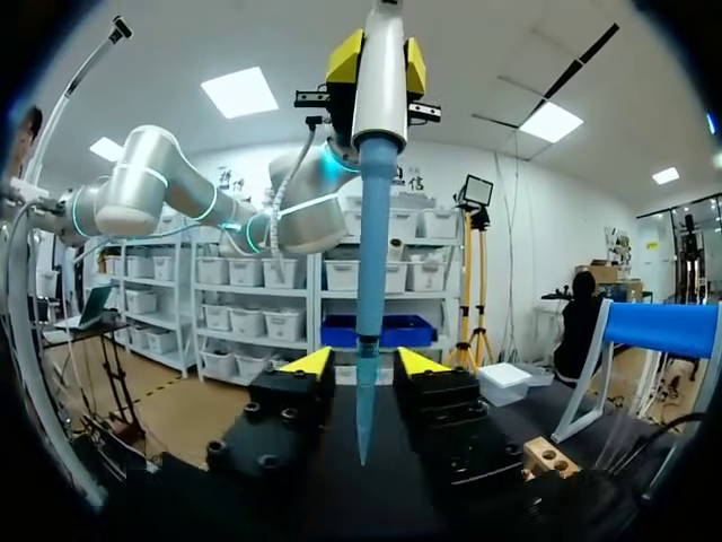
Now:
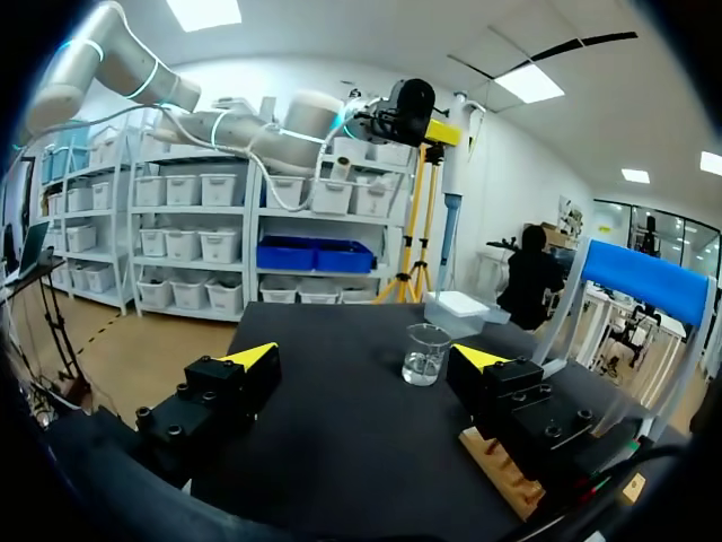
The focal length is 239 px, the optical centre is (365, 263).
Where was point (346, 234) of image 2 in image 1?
[406, 309]
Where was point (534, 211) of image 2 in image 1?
[582, 250]
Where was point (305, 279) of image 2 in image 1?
hidden
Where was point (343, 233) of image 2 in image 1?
[403, 309]
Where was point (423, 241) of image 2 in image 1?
[480, 307]
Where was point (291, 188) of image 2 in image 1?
[350, 271]
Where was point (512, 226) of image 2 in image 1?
[564, 272]
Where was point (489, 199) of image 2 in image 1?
[537, 251]
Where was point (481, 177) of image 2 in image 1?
[527, 231]
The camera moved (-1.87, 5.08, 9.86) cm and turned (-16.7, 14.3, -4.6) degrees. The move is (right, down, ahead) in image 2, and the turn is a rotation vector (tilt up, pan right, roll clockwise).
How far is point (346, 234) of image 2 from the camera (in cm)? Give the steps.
Match in image 1: (406, 309)
Lens distortion: small
Without the rotation = (406, 309) rotated by (16.7, -14.3, 4.6) degrees = (344, 239)
Parallax in y = 239 - 234 = 5 px, too small to triangulate
Estimated depth ≈ 228.5 cm
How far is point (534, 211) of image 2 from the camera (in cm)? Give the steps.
Match in image 1: (582, 250)
Lens distortion: too large to triangulate
Estimated depth ≈ 288.6 cm
